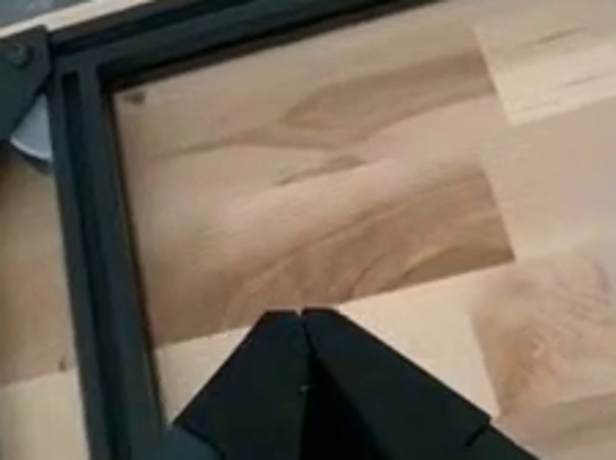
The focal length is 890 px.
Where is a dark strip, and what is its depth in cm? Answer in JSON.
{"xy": [116, 371], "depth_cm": 27.0}
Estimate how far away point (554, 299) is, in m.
0.265
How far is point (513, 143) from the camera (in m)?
0.287
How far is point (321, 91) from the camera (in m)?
0.311
